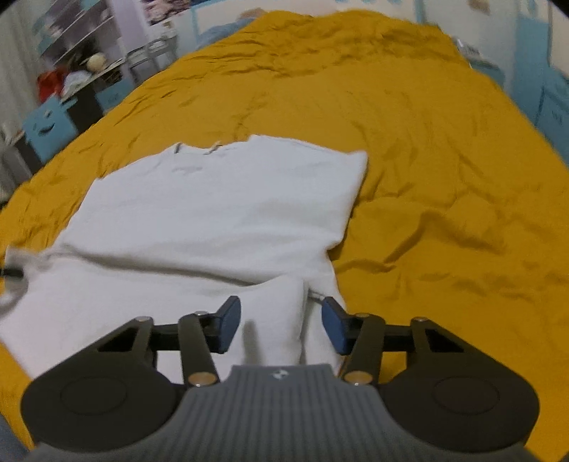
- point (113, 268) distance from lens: 26.8 cm.
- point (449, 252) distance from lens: 20.1 cm.
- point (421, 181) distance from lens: 27.0 cm.
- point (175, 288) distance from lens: 23.0 cm.
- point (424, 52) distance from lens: 80.0 cm.
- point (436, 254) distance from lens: 20.2 cm.
